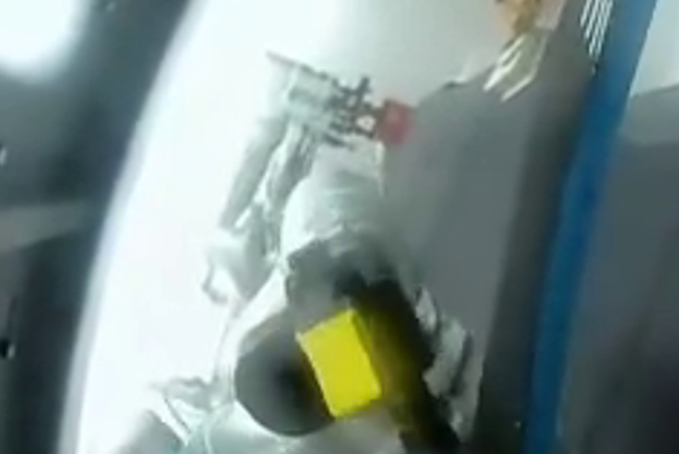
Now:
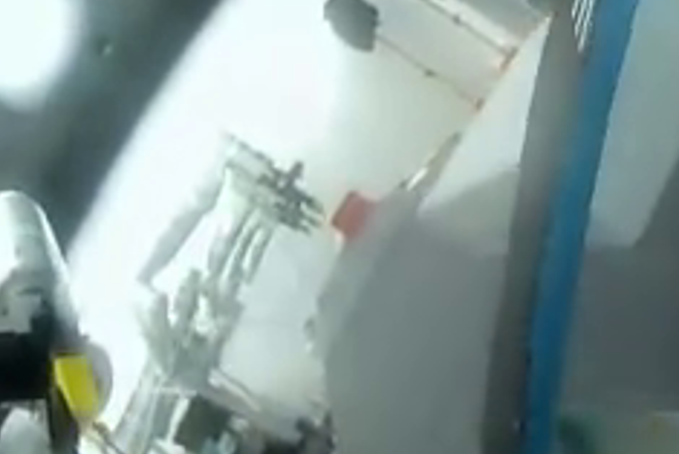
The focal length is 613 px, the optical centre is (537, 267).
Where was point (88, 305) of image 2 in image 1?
[136, 263]
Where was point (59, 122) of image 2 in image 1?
[78, 88]
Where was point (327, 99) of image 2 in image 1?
[346, 13]
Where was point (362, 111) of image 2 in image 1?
[384, 19]
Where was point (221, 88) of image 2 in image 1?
[235, 21]
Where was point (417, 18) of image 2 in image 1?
out of view
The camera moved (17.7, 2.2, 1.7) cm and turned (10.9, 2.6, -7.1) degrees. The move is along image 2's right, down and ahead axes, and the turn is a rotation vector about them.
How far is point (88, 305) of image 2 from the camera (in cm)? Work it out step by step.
In image 1: (136, 263)
Lens distortion: too large to triangulate
Depth by eye: about 364.4 cm
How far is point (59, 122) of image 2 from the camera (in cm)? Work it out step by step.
In image 1: (78, 88)
Lens distortion: too large to triangulate
Depth by eye: about 359.8 cm
